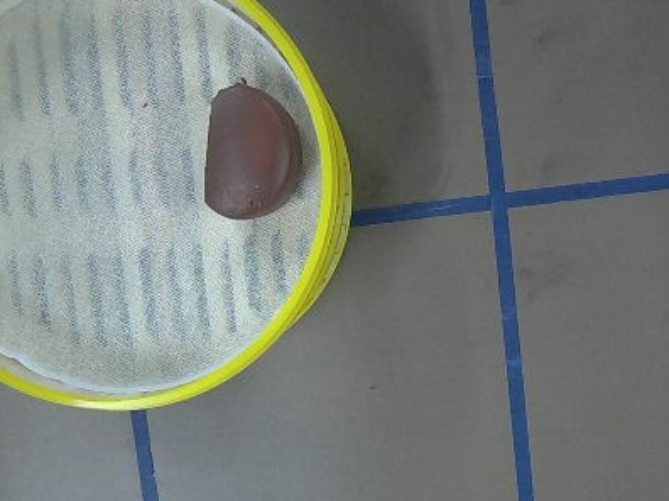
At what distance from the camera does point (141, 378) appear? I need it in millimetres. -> around 411 millimetres
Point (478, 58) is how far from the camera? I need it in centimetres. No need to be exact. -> around 48 centimetres
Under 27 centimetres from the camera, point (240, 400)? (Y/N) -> N
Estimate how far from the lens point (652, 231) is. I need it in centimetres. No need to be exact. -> around 48 centimetres
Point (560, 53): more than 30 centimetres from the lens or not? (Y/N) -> Y
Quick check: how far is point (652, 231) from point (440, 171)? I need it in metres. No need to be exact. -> around 0.14 metres
